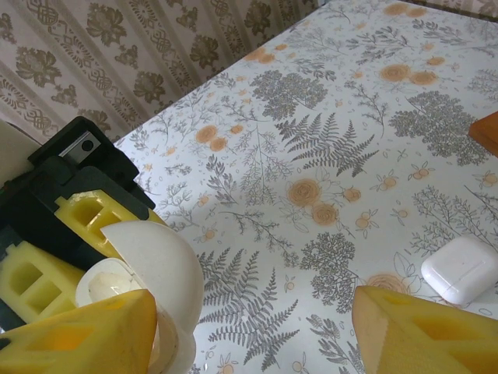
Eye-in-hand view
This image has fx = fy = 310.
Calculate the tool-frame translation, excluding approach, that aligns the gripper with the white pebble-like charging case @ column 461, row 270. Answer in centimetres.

17.6 to the right, then 9.9 down

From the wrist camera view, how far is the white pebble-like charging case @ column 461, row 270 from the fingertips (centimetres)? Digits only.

23.9

